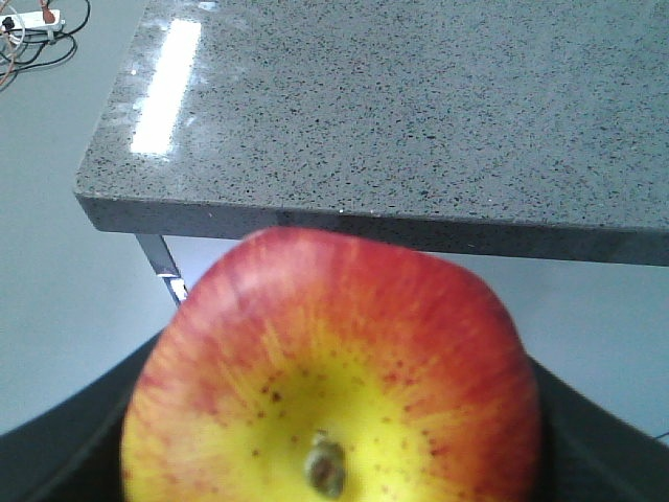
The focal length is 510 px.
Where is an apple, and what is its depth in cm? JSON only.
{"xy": [345, 368], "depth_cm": 7.7}
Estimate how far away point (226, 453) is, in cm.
7.2
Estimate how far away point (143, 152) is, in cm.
32.6
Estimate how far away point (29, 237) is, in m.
1.286
